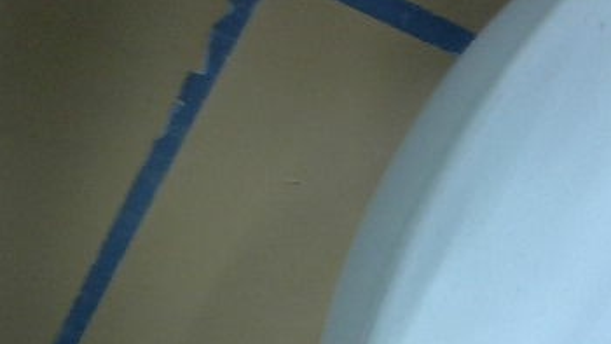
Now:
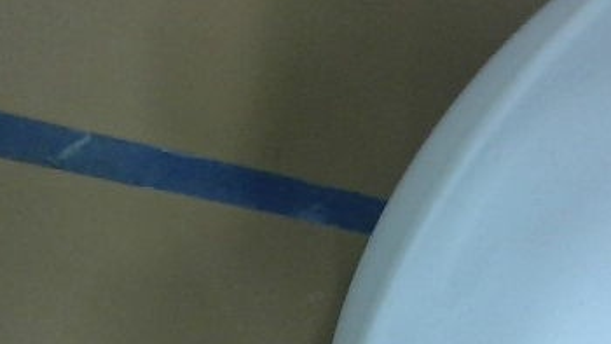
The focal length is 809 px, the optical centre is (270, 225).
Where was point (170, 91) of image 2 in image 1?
hidden
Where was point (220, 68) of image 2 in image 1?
hidden
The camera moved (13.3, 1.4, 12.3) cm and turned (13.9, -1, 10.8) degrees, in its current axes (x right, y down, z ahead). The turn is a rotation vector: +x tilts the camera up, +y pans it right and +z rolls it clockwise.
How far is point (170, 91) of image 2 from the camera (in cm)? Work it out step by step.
Same point in image 1: hidden, so can't triangulate
Depth: about 18.4 cm
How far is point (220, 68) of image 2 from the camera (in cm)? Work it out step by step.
Same point in image 1: hidden, so can't triangulate
Depth: about 18.6 cm
